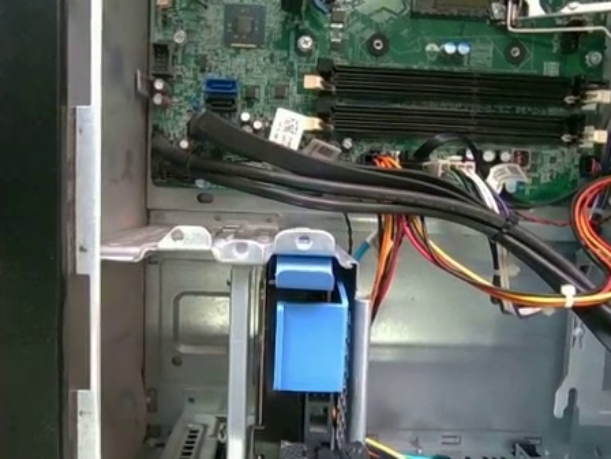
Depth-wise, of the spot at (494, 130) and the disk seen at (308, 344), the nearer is the disk seen at (308, 344).
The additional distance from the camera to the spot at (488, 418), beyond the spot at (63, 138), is nineteen centimetres.
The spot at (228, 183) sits twenty-three centimetres from the camera.
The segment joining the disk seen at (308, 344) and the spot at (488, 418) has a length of twenty-two centimetres.
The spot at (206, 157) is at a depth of twenty-four centimetres.
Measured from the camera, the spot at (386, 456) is twenty-one centimetres away.
